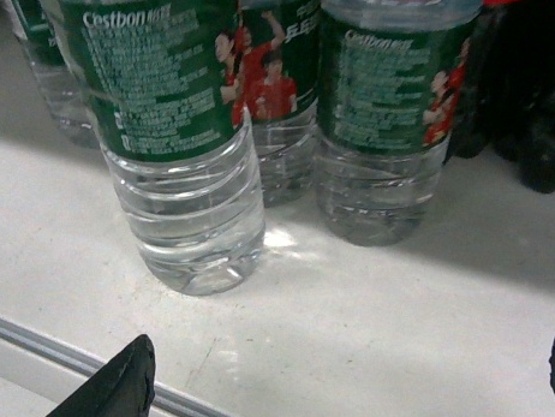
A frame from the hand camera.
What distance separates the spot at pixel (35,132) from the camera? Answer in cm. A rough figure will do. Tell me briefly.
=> The spot at pixel (35,132) sits 35 centimetres from the camera.
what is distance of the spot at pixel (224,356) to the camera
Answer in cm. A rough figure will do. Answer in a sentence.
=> Measured from the camera, the spot at pixel (224,356) is 21 centimetres away.
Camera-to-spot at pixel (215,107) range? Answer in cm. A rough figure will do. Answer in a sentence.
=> The estimated depth of the spot at pixel (215,107) from the camera is 17 centimetres.
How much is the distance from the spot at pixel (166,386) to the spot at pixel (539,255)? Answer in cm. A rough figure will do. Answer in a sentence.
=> The estimated distance from the spot at pixel (539,255) to the spot at pixel (166,386) is 19 centimetres.
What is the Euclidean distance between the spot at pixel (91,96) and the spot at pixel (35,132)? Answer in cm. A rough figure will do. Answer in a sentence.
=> The spot at pixel (35,132) lies at a distance from the spot at pixel (91,96) of about 22 centimetres.
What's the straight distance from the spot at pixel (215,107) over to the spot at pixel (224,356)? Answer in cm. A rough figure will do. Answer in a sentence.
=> The 3D distance between the spot at pixel (215,107) and the spot at pixel (224,356) comes to 11 centimetres.
